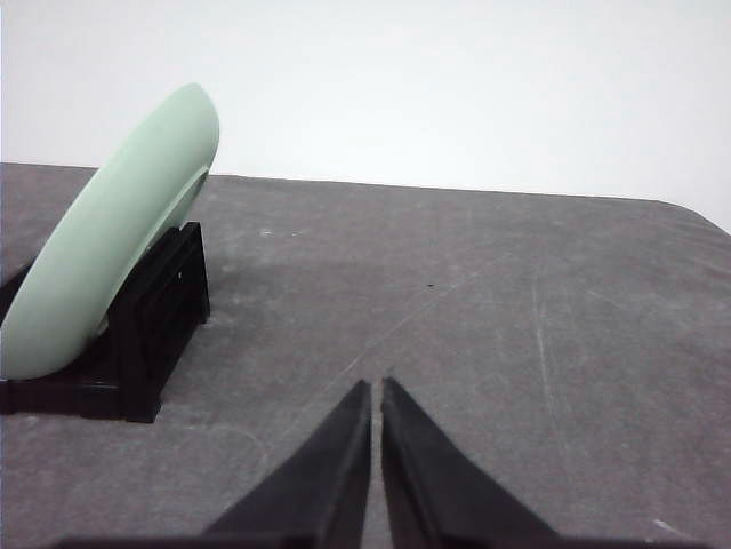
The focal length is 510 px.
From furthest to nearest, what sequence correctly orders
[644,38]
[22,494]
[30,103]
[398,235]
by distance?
1. [30,103]
2. [644,38]
3. [398,235]
4. [22,494]

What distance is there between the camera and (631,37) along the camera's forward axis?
632 millimetres

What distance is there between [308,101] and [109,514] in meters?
0.543

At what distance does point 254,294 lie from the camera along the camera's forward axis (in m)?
0.436

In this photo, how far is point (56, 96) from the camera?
2.200ft

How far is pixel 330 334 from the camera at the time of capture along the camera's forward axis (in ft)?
1.281

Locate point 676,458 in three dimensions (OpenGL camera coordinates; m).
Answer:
(0.174, -0.107, -0.300)

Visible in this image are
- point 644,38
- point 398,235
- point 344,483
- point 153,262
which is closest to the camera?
point 344,483

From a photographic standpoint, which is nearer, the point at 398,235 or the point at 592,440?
the point at 592,440

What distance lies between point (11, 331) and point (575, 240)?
1.724 ft

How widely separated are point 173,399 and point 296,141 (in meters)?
0.453

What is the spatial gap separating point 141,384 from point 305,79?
1.582 feet

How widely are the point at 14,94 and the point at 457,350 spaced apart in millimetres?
669

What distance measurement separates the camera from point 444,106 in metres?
0.672

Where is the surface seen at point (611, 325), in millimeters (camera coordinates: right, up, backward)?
(193, -43, -424)

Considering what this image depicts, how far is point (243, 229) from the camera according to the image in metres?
0.554

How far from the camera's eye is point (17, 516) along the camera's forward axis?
0.242 m

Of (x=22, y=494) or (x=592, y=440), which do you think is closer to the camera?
(x=22, y=494)

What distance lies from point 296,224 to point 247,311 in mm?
184

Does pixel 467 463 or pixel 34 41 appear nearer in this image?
pixel 467 463

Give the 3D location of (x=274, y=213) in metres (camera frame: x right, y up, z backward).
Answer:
(-0.117, 0.069, -0.600)

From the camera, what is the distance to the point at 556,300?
1.498 ft

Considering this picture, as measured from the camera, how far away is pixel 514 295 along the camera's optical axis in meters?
0.461
